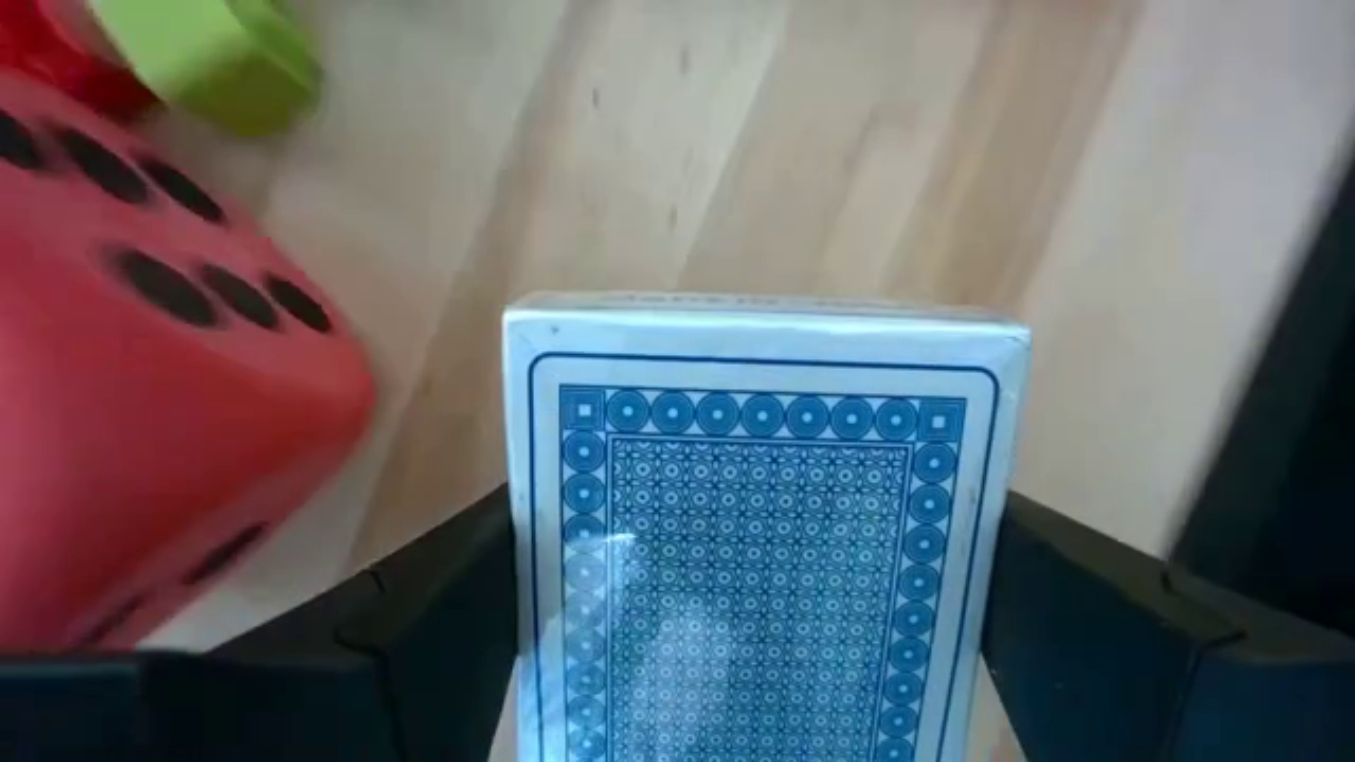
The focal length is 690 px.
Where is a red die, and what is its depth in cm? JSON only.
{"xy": [147, 363], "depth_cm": 8.5}
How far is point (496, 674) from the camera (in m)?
0.086
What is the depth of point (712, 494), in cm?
8.8
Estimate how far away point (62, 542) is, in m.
0.080
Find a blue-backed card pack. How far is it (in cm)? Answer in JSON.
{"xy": [765, 528], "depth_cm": 8.9}
